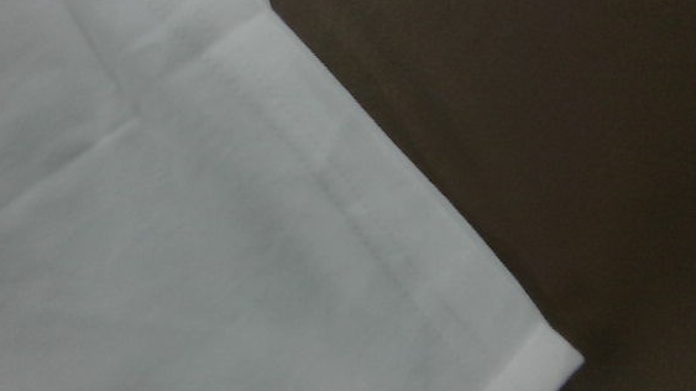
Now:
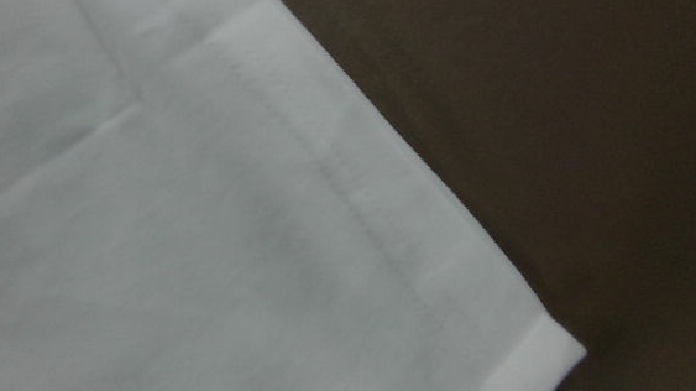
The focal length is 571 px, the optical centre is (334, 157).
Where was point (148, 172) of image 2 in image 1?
[148, 186]
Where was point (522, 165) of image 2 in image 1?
[519, 174]
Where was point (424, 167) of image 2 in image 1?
[421, 178]
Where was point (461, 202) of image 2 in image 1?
[459, 212]
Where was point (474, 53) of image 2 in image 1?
[469, 64]
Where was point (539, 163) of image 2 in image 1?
[536, 173]
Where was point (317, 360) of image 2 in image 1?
[317, 371]
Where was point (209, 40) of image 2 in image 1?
[206, 54]
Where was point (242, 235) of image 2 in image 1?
[242, 248]
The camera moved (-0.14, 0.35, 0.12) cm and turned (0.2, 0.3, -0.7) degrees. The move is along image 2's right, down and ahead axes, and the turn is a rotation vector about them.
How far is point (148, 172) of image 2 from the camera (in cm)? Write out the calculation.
Match in image 1: (148, 186)
Lens distortion: small
Without the rotation = (148, 186) rotated by (-0.2, -0.3, 0.7) degrees = (144, 186)
Shift in y = 186 - 172 = 14 px
Pixels from centre = 186 - 157 = 29 px
Depth = (focal length * move down - pixels from centre * move ahead) / shift = (571 * 0.35 - 29 * 0.12) / 14 = (199.85 - 3.48) / 14 = 196.37 / 14 = 14.0 cm
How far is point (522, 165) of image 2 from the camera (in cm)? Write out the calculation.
Match in image 1: (519, 174)
Lens distortion: small
Without the rotation = (519, 174) rotated by (-0.2, -0.3, 0.7) degrees = (515, 178)
Shift in y = 178 - 165 = 13 px
Pixels from centre = 178 - 157 = 21 px
Depth = (focal length * move down - pixels from centre * move ahead) / shift = (571 * 0.35 - 21 * 0.12) / 13 = (199.85 - 2.52) / 13 = 197.33 / 13 = 15.2 cm
